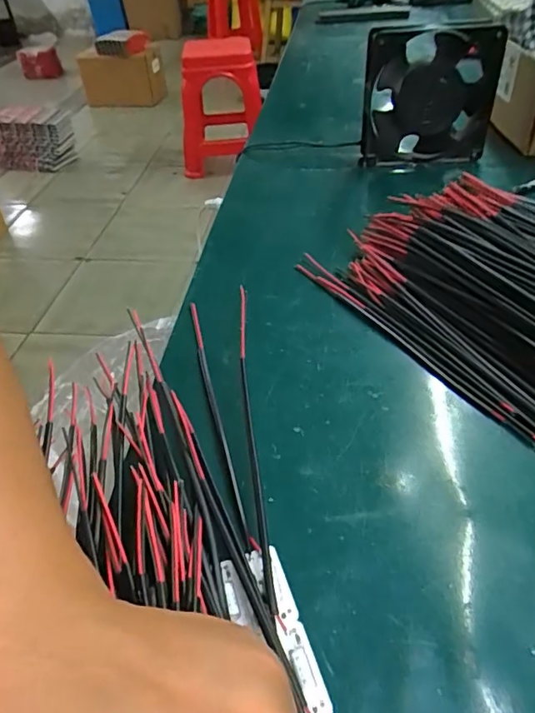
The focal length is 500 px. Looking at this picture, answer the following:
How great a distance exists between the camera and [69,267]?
1.656 metres

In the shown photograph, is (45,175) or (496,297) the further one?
(45,175)

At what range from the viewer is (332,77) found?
768 millimetres

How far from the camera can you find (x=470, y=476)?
0.257 m

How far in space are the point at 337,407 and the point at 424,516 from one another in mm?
79

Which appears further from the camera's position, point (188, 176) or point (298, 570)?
point (188, 176)

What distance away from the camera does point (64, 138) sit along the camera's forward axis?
212.6cm

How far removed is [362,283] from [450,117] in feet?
0.786

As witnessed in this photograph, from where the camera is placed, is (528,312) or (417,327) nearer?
(528,312)

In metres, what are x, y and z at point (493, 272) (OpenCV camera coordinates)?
(0.144, -0.053, 0.320)

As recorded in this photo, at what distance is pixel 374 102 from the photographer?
49.2cm

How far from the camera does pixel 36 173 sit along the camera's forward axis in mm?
2102

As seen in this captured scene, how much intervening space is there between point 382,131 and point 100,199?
1.618 meters

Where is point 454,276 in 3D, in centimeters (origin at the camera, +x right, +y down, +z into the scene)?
(12.5, -5.4, 33.4)

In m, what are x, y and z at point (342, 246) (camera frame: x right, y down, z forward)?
(0.060, -0.089, 0.403)

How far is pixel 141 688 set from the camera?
0.122 m

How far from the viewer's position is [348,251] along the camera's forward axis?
0.397 m

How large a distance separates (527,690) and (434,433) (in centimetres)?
12.2

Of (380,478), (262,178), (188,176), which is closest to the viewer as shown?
(380,478)

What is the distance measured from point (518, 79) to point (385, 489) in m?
0.478

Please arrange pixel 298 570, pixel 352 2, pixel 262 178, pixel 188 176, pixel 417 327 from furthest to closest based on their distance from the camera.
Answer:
pixel 188 176 > pixel 352 2 > pixel 262 178 > pixel 417 327 > pixel 298 570

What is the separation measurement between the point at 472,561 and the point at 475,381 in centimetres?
11.0

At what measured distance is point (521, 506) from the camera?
0.800 ft
